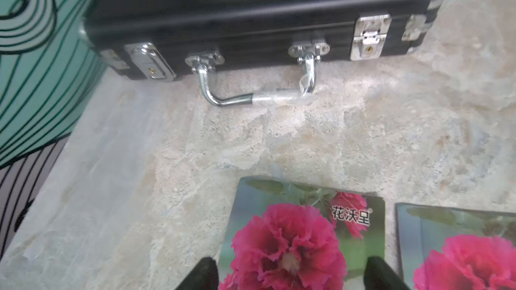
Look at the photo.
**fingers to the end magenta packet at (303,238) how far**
about 2.6 inches

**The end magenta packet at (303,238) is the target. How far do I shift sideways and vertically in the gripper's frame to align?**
right 0.4 inches and down 1.7 inches

